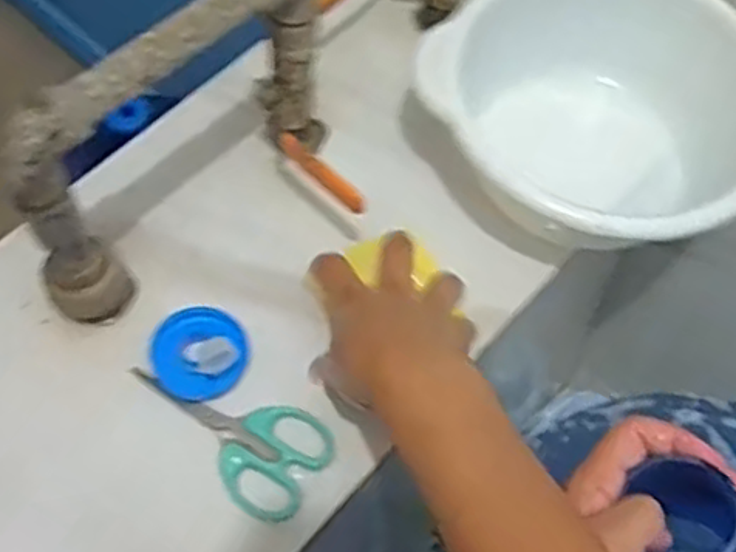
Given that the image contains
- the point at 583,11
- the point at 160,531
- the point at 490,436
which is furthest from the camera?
the point at 583,11

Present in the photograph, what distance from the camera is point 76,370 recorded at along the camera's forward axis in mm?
502

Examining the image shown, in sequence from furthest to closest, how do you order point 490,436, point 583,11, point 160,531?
point 583,11 → point 160,531 → point 490,436

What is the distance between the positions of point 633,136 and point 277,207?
239mm

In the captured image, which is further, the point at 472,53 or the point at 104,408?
the point at 472,53

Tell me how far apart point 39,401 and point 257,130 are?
0.727 feet

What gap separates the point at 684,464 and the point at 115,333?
1.057 feet

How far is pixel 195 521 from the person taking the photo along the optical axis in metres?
0.470

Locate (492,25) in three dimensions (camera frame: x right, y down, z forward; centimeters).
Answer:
(7.8, -15.8, 54.4)

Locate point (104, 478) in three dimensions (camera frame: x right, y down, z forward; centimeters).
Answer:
(-14.7, 11.3, 47.8)

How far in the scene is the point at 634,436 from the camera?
394 mm

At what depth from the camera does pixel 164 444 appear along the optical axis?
485 mm

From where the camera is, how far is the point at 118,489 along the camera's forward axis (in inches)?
18.71

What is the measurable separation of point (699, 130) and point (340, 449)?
0.305m

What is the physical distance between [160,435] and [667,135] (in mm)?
370

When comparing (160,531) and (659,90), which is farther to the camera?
(659,90)

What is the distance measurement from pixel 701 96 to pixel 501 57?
127 mm

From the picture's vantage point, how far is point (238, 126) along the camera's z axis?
0.580 metres

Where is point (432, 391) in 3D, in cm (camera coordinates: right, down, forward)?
(2.7, 5.0, 37.1)

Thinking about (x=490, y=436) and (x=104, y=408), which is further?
(x=104, y=408)

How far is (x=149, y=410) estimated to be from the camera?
49.2 centimetres

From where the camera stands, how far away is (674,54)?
0.542 m

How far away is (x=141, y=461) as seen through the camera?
0.482m
